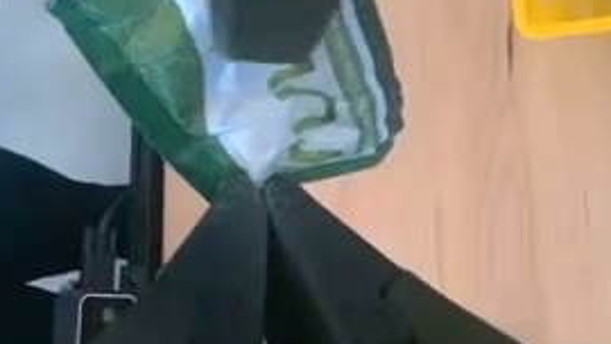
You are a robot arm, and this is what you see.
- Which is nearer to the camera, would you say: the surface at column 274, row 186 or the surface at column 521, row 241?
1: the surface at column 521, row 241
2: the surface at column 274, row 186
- 2
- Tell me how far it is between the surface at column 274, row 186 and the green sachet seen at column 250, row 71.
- 1.6 centimeters
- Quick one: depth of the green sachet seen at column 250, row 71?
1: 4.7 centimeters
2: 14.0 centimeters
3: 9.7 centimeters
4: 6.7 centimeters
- 3
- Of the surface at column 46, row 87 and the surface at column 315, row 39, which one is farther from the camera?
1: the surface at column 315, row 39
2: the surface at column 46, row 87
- 2
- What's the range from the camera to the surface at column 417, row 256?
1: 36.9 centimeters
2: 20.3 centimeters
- 1
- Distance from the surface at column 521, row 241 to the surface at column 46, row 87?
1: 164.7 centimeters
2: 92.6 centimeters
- 1
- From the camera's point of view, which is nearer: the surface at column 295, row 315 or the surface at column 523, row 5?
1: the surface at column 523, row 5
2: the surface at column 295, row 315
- 2
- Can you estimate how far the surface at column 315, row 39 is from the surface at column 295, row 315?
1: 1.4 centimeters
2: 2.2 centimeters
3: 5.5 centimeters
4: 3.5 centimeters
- 4
